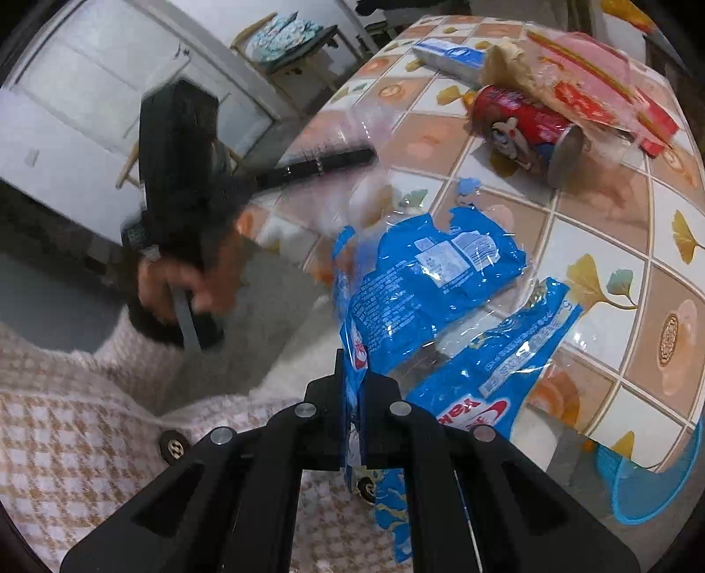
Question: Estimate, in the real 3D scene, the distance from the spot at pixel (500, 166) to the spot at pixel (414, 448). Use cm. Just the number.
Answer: 22.9

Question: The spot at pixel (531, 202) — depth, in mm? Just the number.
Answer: 169

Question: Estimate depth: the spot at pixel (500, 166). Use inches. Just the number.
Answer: 7.5

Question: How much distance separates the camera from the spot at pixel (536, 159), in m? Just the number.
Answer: 0.145

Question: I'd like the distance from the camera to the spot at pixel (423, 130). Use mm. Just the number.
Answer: 249

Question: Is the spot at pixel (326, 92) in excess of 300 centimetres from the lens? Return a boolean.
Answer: false

